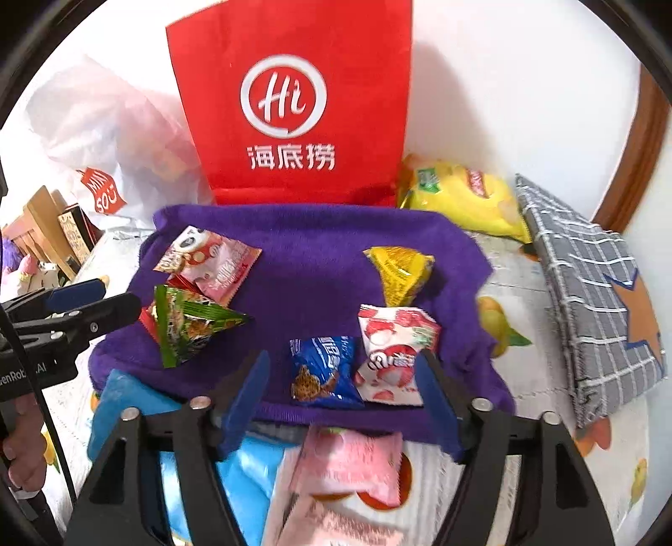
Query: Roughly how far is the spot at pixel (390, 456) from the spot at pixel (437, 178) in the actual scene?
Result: Taking depth into account, the spot at pixel (390, 456) and the spot at pixel (437, 178) are 29.1 centimetres apart.
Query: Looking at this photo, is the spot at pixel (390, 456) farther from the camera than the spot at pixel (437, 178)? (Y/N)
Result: N.
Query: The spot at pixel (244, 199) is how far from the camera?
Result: The depth of the spot at pixel (244, 199) is 27.9 centimetres.
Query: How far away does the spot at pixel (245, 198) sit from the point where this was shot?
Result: Relative to the camera, the spot at pixel (245, 198) sits at a depth of 27.8 centimetres.
